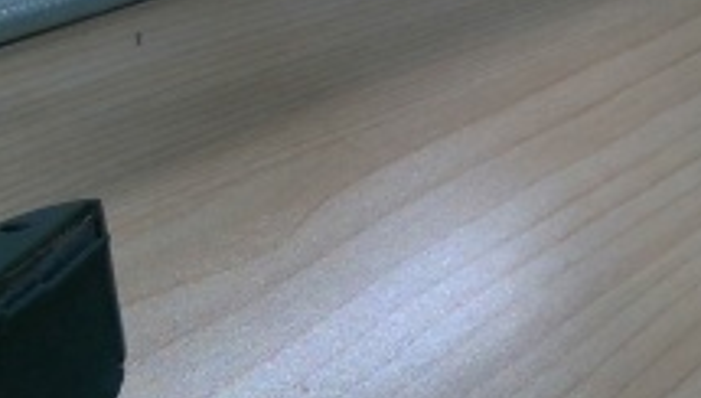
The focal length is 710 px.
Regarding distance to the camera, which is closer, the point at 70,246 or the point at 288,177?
the point at 70,246

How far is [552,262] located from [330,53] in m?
0.079

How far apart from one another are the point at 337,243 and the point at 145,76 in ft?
0.214

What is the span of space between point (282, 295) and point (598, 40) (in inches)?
4.56

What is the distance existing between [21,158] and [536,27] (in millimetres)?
134

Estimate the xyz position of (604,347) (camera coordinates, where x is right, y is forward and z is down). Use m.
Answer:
(0.054, 0.144, 0.031)

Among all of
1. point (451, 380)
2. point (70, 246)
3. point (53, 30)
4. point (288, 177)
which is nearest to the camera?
point (70, 246)

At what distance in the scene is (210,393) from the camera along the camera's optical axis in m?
0.136

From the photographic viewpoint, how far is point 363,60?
186mm

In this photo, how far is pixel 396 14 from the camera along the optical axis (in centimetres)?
19.6

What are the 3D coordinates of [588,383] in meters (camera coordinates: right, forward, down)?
(0.049, 0.140, 0.038)

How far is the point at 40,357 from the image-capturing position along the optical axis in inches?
2.99

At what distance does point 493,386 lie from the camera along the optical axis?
139 mm

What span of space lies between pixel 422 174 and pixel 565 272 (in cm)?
4.0

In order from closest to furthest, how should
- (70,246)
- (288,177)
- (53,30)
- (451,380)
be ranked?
(70,246) < (451,380) < (288,177) < (53,30)

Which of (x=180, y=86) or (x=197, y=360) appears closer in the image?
(x=197, y=360)

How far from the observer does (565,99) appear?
0.182m

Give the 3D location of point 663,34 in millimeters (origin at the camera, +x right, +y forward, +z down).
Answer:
(91, 199, -48)

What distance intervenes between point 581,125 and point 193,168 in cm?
9.6

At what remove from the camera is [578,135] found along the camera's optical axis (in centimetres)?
17.6

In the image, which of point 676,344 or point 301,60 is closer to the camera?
point 676,344

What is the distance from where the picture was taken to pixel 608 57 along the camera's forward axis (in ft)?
0.630

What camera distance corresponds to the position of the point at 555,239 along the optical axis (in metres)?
0.159
